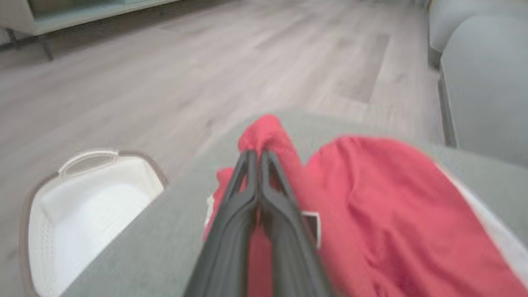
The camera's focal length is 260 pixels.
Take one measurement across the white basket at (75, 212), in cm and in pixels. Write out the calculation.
Physical size: about 28.3 cm
Opposite edges: (21, 268), (135, 152)
Apparent size = sqrt((135 - 21)^2 + (268 - 152)^2) = 163 px
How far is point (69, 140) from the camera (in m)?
0.86
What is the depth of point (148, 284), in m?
0.18
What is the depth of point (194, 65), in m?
1.35
